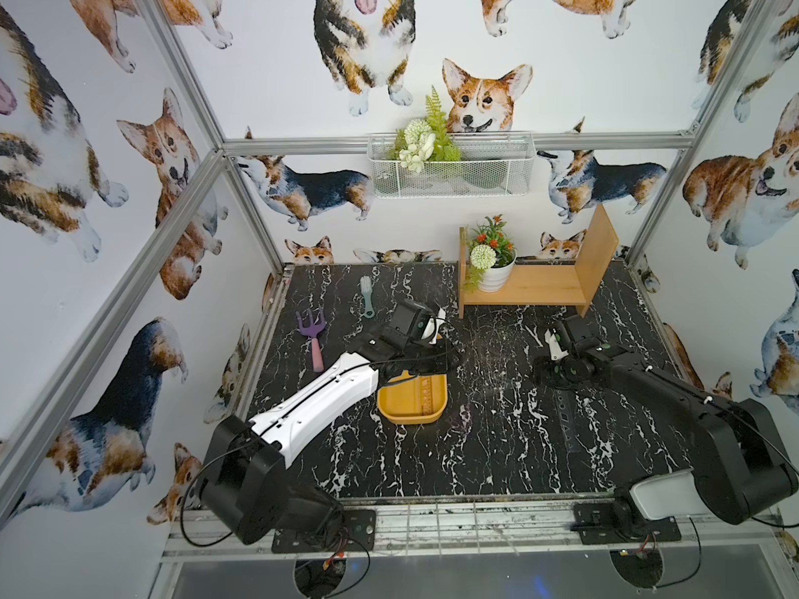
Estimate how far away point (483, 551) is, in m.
0.730
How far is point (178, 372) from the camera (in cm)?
78.7
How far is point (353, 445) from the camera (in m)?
0.870
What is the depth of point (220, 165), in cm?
92.8
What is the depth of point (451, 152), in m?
0.836
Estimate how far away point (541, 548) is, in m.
0.739
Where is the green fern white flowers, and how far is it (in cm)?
(422, 142), 80.3 cm
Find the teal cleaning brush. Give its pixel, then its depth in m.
(366, 283), 1.180 m
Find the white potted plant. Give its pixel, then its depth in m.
(495, 277), 0.988 m
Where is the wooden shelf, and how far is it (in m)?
(529, 284), 1.079 m
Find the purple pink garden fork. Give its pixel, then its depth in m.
(313, 327), 1.081 m
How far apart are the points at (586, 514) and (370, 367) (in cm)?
56.9
